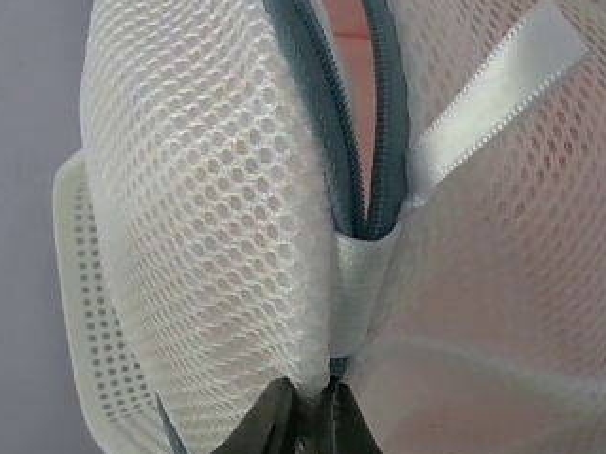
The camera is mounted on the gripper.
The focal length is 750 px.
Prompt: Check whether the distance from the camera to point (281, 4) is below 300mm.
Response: yes

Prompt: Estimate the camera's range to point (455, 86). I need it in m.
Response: From the viewpoint of this photo, point (455, 86) is 0.136m away.

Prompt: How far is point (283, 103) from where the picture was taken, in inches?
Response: From the viewpoint of this photo, point (283, 103) is 5.2in away.

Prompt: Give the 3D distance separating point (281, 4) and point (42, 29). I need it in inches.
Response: Measured in 3D, the distance from point (281, 4) to point (42, 29) is 27.9in.

